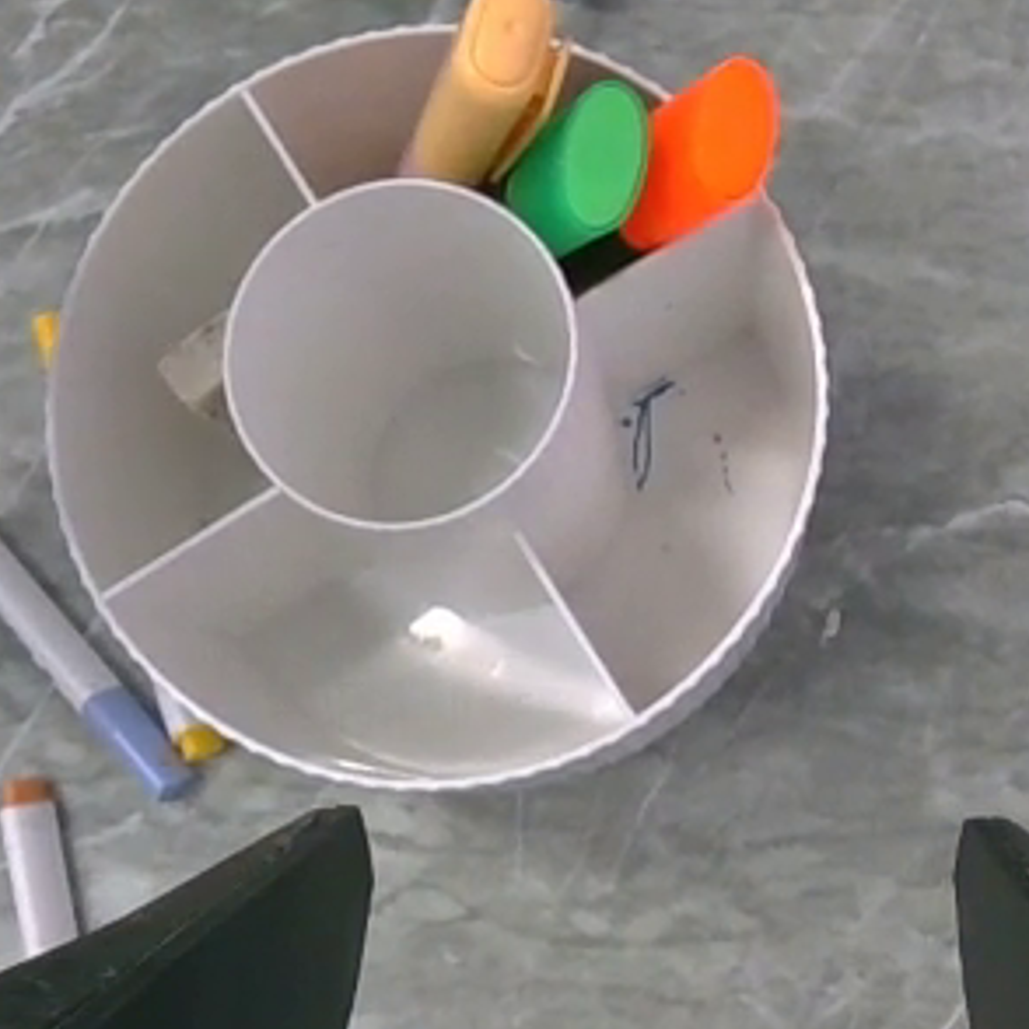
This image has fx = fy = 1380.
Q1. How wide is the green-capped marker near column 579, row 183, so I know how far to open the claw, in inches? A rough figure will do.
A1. 1 inch

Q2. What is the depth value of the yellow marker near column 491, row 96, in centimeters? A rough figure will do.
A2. 22 centimeters

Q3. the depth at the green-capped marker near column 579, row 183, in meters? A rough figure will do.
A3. 0.23 meters

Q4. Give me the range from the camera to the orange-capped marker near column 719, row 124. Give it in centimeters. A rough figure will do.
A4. 24 centimeters

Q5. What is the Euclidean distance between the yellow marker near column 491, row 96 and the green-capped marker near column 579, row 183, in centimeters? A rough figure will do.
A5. 2 centimeters

